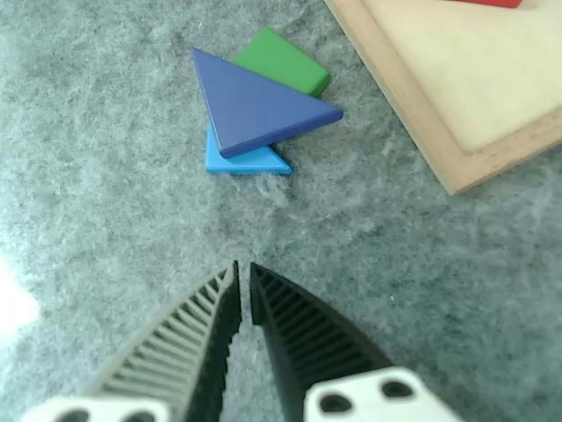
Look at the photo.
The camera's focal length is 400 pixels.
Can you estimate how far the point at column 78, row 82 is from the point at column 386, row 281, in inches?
6.3

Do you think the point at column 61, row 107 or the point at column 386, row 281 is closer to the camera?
point at column 386, row 281

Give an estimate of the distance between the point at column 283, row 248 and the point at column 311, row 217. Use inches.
0.6

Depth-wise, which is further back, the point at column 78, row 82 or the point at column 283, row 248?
point at column 78, row 82

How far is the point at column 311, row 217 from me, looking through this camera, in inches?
5.9

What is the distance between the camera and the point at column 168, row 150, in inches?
6.6

